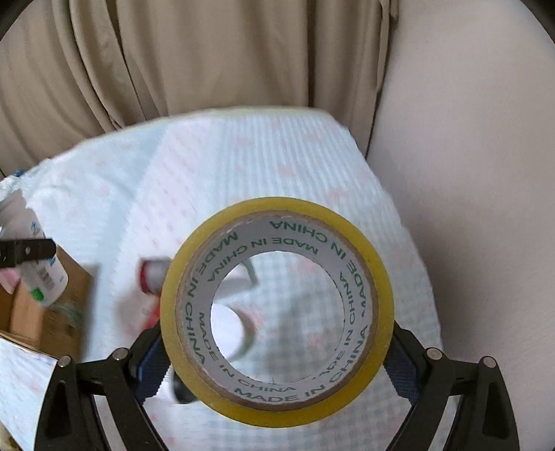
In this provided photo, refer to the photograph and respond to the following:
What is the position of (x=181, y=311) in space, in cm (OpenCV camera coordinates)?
(-3.8, 3.3, 7.9)

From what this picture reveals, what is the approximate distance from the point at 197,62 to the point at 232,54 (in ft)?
0.372

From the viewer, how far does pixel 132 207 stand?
39.0 cm

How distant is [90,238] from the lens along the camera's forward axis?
1.151 ft

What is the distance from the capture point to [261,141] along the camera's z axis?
48.7 centimetres

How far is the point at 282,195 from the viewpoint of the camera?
0.394 meters

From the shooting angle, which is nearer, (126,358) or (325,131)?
(126,358)

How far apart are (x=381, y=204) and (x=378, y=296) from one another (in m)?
0.356

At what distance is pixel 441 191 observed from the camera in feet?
1.531

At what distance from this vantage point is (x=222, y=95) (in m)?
0.662

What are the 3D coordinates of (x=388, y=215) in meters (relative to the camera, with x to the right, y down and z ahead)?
(0.202, -0.020, 0.384)

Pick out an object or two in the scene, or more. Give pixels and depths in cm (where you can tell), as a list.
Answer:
- yellow tape roll [275,308]: 28.4 cm
- plain wall [477,175]

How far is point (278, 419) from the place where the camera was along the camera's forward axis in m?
0.063

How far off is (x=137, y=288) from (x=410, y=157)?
742 millimetres

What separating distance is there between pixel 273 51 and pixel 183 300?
0.749m

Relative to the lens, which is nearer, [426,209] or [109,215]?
[109,215]

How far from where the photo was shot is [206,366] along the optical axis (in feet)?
0.242

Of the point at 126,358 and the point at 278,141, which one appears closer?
the point at 126,358
